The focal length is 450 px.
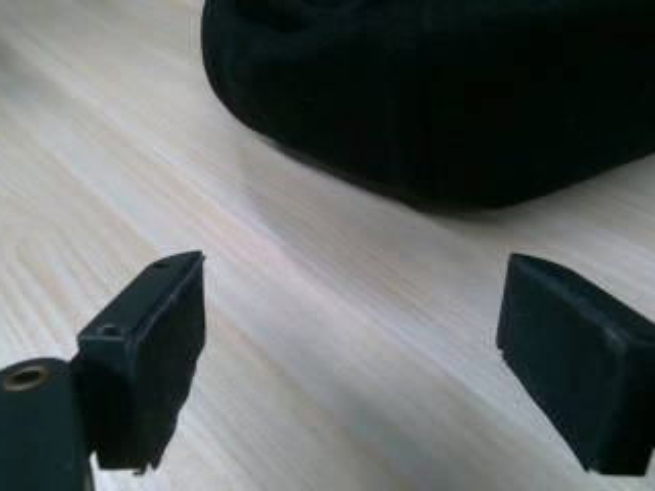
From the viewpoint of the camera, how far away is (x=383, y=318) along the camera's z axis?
5.60 inches

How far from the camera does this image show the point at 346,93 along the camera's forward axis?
12.5cm

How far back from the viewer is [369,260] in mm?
153

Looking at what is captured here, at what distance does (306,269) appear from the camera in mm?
155

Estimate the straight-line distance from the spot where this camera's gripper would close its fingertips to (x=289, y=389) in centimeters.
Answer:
4.6

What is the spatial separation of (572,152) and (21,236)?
0.208 metres

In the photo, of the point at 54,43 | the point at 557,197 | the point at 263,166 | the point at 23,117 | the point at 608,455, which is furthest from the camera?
the point at 54,43

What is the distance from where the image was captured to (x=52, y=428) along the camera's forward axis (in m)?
0.050

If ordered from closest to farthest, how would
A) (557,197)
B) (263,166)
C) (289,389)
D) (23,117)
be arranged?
(289,389) < (557,197) < (263,166) < (23,117)

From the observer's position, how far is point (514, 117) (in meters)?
0.117

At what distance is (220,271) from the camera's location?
6.31 inches

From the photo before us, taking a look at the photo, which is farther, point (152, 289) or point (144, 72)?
point (144, 72)

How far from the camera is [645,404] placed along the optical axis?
6.3 centimetres

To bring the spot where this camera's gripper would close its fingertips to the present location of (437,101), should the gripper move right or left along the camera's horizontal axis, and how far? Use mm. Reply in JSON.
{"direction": "right", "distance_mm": 24}

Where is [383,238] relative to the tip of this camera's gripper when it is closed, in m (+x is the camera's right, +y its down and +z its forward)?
(0.016, -0.009, 0.045)

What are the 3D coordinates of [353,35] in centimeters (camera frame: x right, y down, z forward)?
(0.6, -5.3, 11.3)

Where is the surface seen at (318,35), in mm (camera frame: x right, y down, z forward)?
(-3, -56, 119)

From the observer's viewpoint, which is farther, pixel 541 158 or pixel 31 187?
pixel 31 187

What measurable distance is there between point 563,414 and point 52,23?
0.343 meters

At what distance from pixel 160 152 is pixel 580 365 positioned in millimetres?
182

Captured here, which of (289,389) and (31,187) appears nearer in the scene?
(289,389)

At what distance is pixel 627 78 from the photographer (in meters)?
0.111

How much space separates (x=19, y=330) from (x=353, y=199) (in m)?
0.133

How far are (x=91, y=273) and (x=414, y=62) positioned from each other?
13.9cm

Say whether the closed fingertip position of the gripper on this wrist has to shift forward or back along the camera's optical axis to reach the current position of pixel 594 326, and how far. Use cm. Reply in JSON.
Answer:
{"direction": "back", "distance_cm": 4.6}

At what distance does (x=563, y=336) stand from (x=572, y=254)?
0.082 meters

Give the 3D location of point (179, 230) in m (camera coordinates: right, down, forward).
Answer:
(-0.058, -0.006, 0.173)
